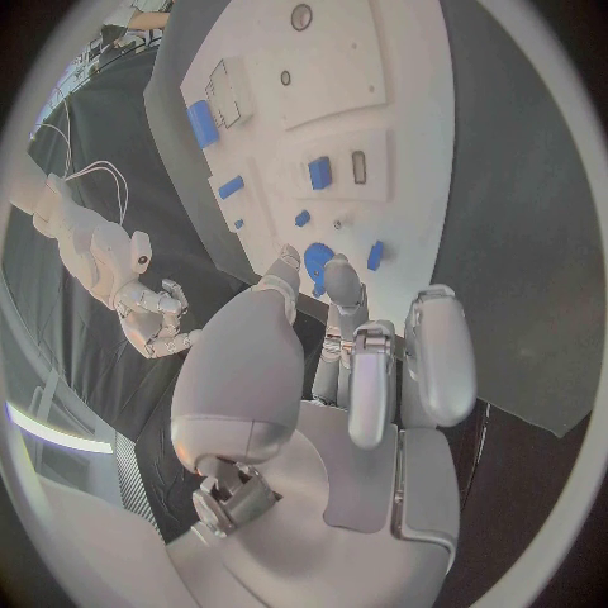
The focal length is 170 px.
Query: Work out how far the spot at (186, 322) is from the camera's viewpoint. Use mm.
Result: 1031
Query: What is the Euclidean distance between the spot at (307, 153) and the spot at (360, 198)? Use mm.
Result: 67
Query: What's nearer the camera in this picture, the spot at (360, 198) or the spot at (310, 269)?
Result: spot at (360, 198)
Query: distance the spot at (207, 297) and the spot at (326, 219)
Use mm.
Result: 1222
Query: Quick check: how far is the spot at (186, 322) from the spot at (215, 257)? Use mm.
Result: 706
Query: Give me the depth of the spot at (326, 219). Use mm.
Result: 200
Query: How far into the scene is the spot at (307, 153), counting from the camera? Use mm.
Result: 151
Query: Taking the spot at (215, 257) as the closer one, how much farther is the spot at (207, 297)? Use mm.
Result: 555
